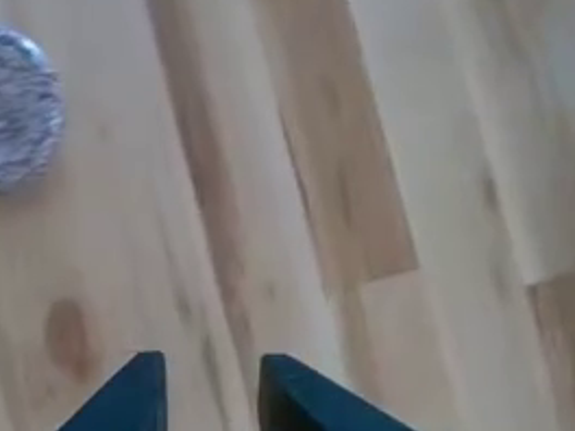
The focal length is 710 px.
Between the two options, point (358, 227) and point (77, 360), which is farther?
point (358, 227)

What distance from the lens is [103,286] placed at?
28.3cm

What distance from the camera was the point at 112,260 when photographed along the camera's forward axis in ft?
0.935

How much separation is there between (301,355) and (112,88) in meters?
0.139

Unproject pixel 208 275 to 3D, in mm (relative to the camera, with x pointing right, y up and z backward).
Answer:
(-34, -25, -295)

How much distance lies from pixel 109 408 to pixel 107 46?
0.797ft

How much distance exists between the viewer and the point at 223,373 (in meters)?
0.291

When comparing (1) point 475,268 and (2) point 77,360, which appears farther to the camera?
(1) point 475,268

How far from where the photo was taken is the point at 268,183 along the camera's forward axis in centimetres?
30.7

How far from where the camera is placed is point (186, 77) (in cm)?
30.4

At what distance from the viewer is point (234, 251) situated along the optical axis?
0.982 feet

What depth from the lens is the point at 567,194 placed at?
34.4 centimetres

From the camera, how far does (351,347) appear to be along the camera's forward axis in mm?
308

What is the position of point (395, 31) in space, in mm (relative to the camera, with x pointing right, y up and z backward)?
(46, 81, -332)

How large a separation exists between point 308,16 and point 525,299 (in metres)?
0.157

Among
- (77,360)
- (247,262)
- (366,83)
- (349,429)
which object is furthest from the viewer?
(366,83)

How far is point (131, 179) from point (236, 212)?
46 mm

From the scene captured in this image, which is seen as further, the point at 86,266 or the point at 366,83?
the point at 366,83

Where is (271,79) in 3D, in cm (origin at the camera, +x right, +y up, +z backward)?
(-0.8, 5.9, -31.4)

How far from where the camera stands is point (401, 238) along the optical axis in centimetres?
32.0

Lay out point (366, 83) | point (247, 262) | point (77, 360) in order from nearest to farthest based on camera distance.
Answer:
1. point (77, 360)
2. point (247, 262)
3. point (366, 83)

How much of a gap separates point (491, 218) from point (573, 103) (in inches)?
2.67

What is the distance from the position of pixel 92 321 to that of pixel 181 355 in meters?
0.040
